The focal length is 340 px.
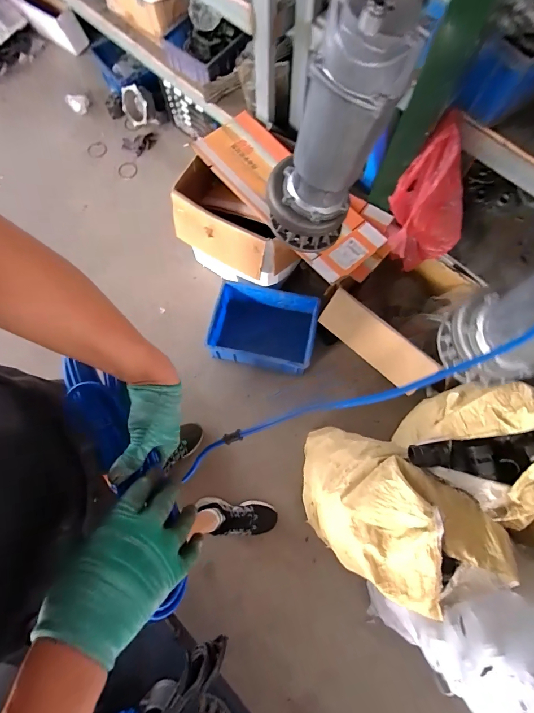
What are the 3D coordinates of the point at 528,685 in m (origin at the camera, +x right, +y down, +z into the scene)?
(0.557, 0.701, 0.721)

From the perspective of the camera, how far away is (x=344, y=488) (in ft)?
2.998

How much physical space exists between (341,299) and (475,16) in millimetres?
715

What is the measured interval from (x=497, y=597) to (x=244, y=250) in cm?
118.7

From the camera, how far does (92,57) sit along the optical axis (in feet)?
5.875

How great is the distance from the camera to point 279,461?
140.6 centimetres

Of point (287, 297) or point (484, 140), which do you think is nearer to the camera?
point (484, 140)

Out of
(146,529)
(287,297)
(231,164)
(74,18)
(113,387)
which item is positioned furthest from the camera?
(74,18)

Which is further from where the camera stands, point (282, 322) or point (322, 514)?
point (282, 322)

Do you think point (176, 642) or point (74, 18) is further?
point (74, 18)

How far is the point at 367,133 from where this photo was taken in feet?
1.564

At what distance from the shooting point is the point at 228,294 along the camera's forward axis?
1454 mm

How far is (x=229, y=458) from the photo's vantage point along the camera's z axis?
1469 mm

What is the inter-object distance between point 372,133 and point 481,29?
0.427 meters

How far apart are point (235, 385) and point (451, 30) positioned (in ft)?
4.026

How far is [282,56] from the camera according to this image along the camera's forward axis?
3.545 feet

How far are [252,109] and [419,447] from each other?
1.254 m

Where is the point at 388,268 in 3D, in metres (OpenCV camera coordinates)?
(0.439, -0.319, 1.220)

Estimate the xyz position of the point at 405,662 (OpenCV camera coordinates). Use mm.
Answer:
(430, 949, 1049)

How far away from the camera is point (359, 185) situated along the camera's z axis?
1.088 metres

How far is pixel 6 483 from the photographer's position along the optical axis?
313mm

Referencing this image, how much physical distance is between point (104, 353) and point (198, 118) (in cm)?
161.2

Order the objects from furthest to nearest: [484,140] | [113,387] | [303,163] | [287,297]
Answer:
[287,297]
[484,140]
[303,163]
[113,387]
